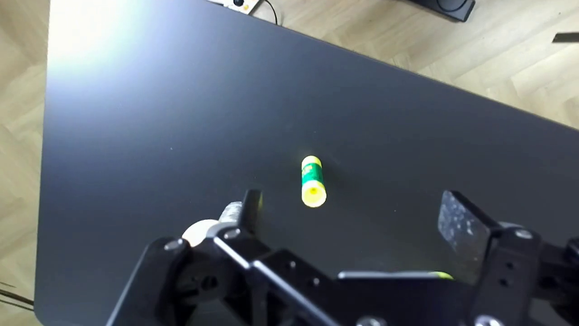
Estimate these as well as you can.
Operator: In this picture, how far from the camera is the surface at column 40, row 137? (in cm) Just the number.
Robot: 142.3
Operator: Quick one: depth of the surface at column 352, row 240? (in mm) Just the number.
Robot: 572
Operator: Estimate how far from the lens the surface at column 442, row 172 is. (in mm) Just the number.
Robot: 518
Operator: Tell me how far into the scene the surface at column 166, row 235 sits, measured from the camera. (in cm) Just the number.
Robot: 58.2
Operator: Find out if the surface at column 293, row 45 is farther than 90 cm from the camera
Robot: no
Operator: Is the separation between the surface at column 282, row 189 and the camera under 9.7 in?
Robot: no
